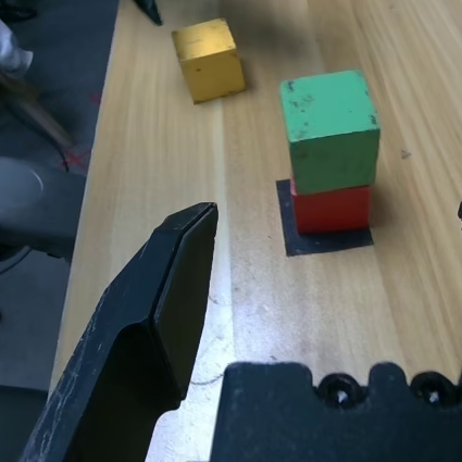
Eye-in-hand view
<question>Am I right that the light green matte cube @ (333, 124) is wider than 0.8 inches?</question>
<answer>Yes.</answer>
